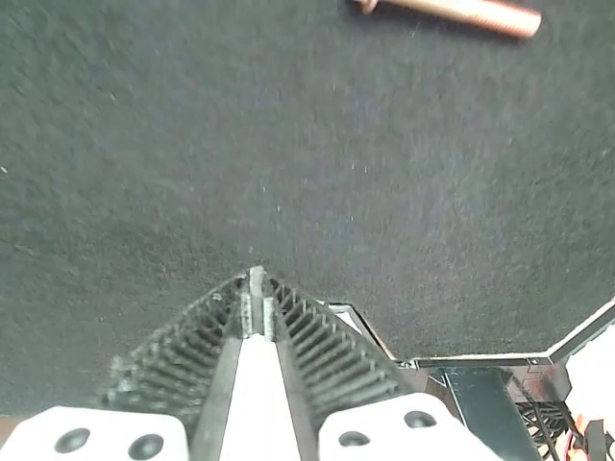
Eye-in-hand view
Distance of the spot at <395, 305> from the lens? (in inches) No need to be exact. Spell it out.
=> nine inches
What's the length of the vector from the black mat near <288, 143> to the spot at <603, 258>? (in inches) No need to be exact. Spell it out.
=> seven inches
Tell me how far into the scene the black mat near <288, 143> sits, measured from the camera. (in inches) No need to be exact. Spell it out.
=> eight inches
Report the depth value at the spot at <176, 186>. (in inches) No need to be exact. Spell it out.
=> eight inches
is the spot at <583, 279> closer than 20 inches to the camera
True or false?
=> true
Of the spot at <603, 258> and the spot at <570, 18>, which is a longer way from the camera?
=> the spot at <603, 258>
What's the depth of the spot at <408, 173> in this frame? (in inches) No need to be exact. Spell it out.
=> eight inches
